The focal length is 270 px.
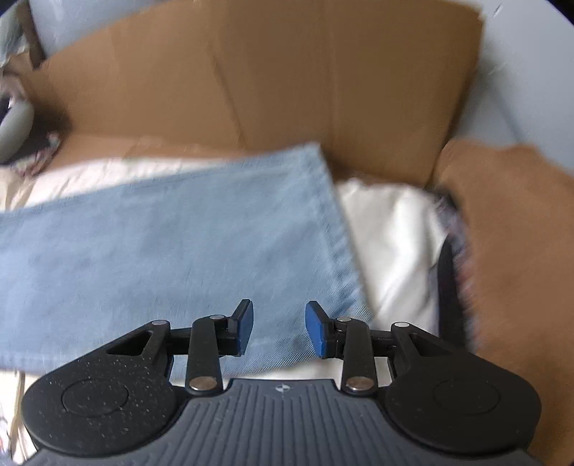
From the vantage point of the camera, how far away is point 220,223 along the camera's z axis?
0.773 ft

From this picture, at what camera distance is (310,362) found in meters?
0.174

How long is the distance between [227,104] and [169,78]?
0.094 metres

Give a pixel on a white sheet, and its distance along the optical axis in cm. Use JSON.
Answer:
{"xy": [395, 229], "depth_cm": 22.1}

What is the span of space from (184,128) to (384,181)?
26.5 cm

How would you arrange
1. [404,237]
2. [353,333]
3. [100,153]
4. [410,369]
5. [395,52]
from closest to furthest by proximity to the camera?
[410,369], [353,333], [395,52], [404,237], [100,153]

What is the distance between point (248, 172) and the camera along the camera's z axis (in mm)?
264

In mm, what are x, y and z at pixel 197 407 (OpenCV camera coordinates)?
(-19, 35, 48)

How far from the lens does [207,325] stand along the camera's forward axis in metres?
0.089

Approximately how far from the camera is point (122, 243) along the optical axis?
0.759ft

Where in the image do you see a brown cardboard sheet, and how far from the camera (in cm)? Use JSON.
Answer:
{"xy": [269, 79], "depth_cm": 21.6}

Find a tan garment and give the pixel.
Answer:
(520, 233)

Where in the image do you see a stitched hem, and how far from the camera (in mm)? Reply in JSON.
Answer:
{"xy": [341, 229], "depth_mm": 214}

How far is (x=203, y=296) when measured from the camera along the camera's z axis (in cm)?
20.1

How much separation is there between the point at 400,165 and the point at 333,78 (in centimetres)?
10.8

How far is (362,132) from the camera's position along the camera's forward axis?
229 mm

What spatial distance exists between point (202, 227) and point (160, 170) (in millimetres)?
122

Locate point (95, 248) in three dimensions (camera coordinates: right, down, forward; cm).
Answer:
(-20.1, 0.5, 22.9)

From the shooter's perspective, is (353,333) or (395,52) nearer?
(353,333)

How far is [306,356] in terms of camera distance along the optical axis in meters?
0.176

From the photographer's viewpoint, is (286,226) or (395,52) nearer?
(395,52)
